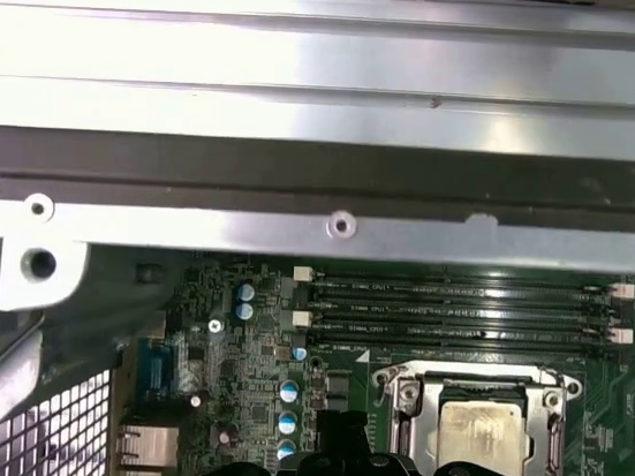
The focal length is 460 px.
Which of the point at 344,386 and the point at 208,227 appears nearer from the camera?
the point at 208,227

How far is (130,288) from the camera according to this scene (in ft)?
0.432

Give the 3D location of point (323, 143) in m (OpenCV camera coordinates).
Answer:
(0.001, -0.015, 0.075)

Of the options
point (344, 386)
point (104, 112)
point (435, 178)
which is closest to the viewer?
point (435, 178)

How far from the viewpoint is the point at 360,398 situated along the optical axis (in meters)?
0.219

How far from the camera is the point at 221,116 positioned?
0.834 feet

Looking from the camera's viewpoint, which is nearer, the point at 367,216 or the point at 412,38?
the point at 367,216

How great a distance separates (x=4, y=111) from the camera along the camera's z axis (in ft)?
0.804

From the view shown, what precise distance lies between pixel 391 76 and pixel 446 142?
0.048m

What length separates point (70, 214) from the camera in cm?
7.5

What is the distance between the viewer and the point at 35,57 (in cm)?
24.7

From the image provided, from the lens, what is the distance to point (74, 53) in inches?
9.80

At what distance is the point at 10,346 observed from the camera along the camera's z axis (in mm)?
88

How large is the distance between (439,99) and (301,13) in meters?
0.090

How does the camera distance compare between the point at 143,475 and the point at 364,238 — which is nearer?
the point at 364,238

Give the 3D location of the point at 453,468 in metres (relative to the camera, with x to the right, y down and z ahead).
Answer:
(0.033, 0.057, 0.110)

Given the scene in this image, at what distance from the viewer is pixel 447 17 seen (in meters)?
0.257

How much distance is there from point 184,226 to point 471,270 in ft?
0.580

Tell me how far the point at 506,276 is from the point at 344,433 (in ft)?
0.420

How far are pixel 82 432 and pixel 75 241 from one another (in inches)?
4.65

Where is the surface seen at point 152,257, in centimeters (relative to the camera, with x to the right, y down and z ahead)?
(-5.1, 0.6, 14.2)

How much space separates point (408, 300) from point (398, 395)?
4.6cm

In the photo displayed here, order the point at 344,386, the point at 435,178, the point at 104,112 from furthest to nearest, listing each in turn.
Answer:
the point at 104,112 > the point at 344,386 > the point at 435,178
